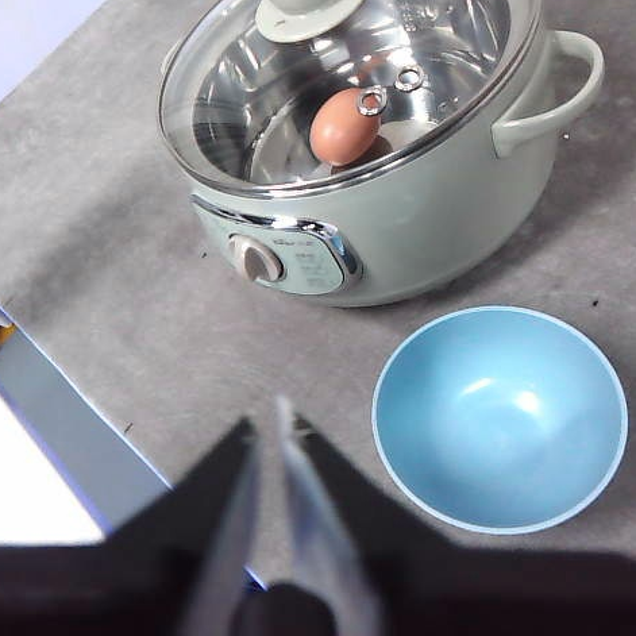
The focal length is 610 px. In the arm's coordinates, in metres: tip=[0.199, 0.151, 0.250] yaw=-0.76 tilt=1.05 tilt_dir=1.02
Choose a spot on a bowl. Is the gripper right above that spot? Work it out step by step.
Bowl: at (500, 417)
Going straight down, the gripper lands at: (425, 623)
Offset right in the image ≈ 0.059 m
Offset up in the image ≈ 0.099 m
Image right, in the arm's axes = (cos(yaw), sin(yaw)) = (cos(-0.76), sin(-0.76)) = (0.725, -0.689)
Image up, in the arm's axes = (-sin(yaw), cos(yaw)) = (0.689, 0.725)
Move = offset right × image right + offset up × image up = 0.059 × (0.725, -0.689) + 0.099 × (0.689, 0.725) = (0.111, 0.031) m
Target = tip + move = (0.199, 0.151) + (0.111, 0.031) = (0.310, 0.182) m
Length of the move = √(0.111² + 0.031²) = 0.115 m
Lined up (within 0.02 m)? 0.115 ≥ 0.02, so no
